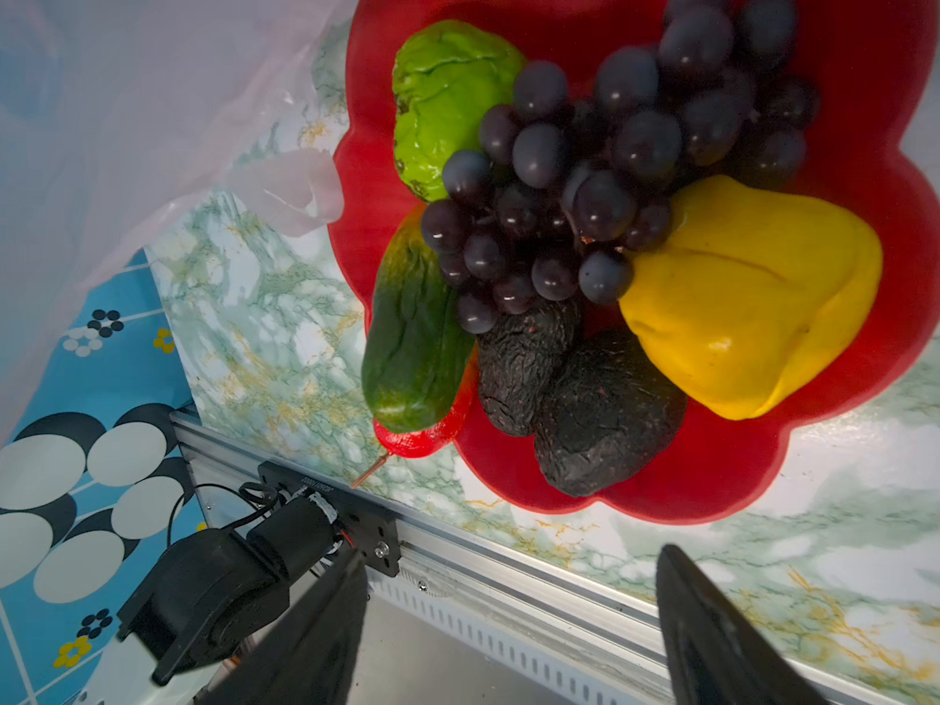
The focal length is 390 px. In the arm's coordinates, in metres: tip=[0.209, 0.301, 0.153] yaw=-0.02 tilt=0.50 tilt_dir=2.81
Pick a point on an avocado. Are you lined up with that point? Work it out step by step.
Avocado: pixel (613, 407)
Spot straight below the gripper: (592, 420)
Gap right in the picture ≈ 0.007 m
Gap up in the picture ≈ 0.005 m
Picture right, in the arm's axes = (cos(yaw), sin(yaw)) = (cos(-0.02), sin(-0.02)) = (1.000, -0.020)
Picture up, in the arm's axes = (-sin(yaw), cos(yaw)) = (0.020, 1.000)
Move = gap right × picture right + gap up × picture up = 0.007 × (1.000, -0.020) + 0.005 × (0.020, 1.000) = (0.007, 0.005) m
New position = tip + move = (0.209, 0.301) + (0.007, 0.005) = (0.216, 0.306) m
Distance to move = √(0.007² + 0.005²) = 0.009 m
Lined up (within 0.02 m)? 0.009 < 0.02, so yes
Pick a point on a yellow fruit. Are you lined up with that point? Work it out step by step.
Yellow fruit: pixel (745, 304)
Spot straight below the gripper: (592, 420)
Gap right in the picture ≈ 0.044 m
Gap up in the picture ≈ 0.054 m
Picture right, in the arm's axes = (cos(yaw), sin(yaw)) = (cos(-0.02), sin(-0.02)) = (1.000, -0.020)
Picture up, in the arm's axes = (-sin(yaw), cos(yaw)) = (0.020, 1.000)
Move = gap right × picture right + gap up × picture up = 0.044 × (1.000, -0.020) + 0.054 × (0.020, 1.000) = (0.045, 0.053) m
New position = tip + move = (0.209, 0.301) + (0.045, 0.053) = (0.254, 0.354) m
Distance to move = √(0.045² + 0.053²) = 0.070 m
Lined up (within 0.02 m)? 0.070 ≥ 0.02, so no
